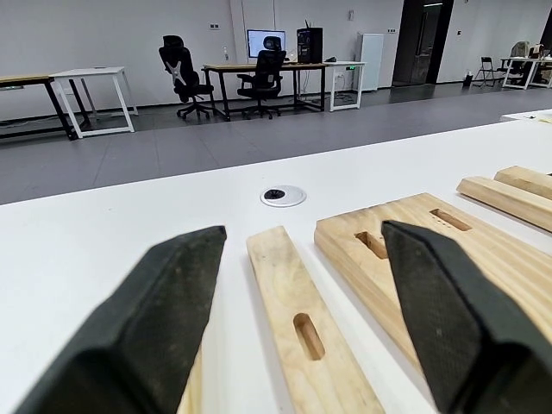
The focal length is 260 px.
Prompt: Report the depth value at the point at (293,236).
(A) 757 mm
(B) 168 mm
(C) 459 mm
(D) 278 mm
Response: (D)

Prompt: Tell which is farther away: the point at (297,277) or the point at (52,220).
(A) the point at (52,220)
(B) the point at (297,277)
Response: (A)

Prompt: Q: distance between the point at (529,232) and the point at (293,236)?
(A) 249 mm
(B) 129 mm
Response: (A)

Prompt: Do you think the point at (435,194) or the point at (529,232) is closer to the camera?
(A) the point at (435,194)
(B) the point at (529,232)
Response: (B)

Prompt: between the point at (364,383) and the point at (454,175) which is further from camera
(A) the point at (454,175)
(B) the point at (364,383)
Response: (A)

